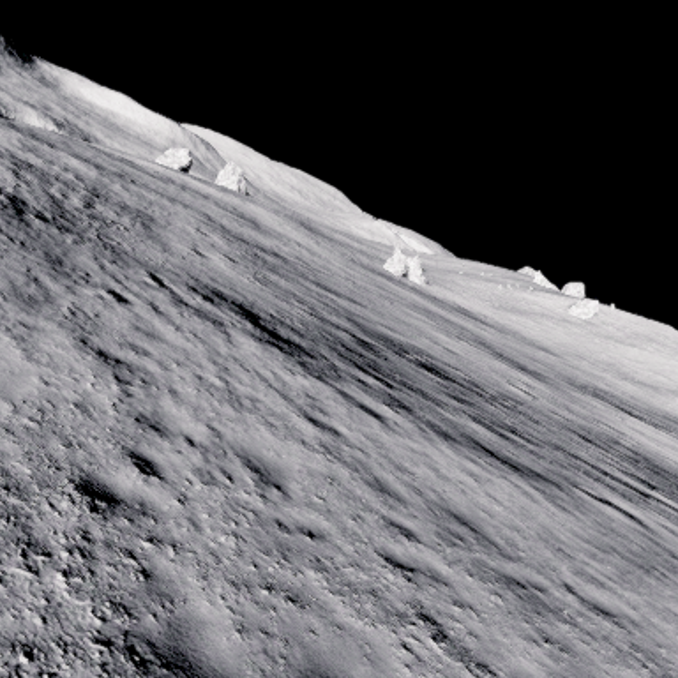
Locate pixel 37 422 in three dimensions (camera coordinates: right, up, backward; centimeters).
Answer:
(-369, -102, -645)

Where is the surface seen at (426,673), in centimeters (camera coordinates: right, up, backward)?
(89, -346, -567)

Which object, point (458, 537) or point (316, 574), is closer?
point (316, 574)

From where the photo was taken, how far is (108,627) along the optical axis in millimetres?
4200

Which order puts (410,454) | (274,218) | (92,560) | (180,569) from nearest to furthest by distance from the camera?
1. (92,560)
2. (180,569)
3. (410,454)
4. (274,218)

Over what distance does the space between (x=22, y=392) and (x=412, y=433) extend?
922cm

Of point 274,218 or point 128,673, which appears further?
point 274,218

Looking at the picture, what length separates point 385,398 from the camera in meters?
15.9

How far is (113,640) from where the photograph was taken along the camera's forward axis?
4.12 metres

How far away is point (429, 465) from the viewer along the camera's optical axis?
12.2 metres

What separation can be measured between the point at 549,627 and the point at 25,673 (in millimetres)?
6933

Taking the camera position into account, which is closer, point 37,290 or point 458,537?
point 458,537

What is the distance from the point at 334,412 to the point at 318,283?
23556 mm

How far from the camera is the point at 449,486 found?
11.5 meters

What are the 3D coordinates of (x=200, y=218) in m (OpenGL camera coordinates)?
(-9.72, 8.24, -39.08)

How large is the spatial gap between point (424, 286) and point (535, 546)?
63.3 m

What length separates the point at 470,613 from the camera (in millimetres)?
7228

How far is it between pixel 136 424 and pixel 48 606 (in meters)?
3.69

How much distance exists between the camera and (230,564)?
18.9 feet

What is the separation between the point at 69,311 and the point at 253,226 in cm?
4144

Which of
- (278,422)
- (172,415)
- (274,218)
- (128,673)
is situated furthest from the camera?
(274,218)

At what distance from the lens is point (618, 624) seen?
9122 millimetres

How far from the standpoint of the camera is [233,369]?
39.3 ft
